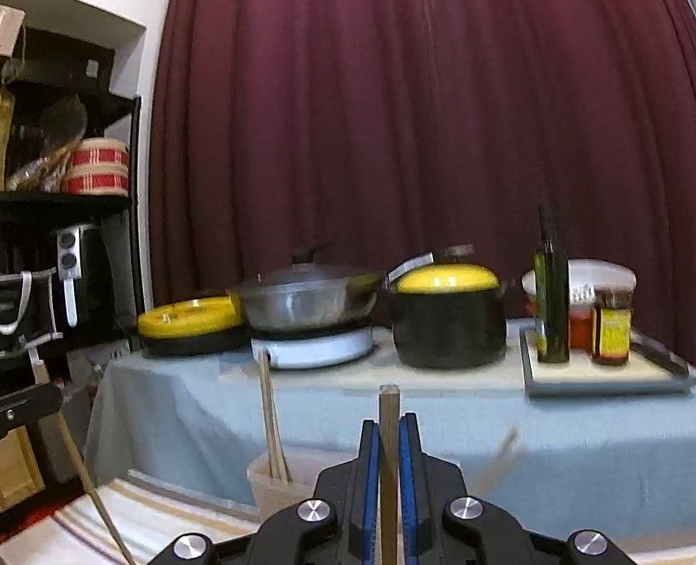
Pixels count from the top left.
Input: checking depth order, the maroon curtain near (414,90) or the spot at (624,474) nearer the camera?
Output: the spot at (624,474)
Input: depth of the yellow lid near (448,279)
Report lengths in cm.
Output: 65.3 centimeters
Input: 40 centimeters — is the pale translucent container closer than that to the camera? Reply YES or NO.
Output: YES
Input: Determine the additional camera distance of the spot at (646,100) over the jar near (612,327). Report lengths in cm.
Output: 20.8 centimeters
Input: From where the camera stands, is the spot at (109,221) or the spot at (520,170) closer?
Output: the spot at (520,170)
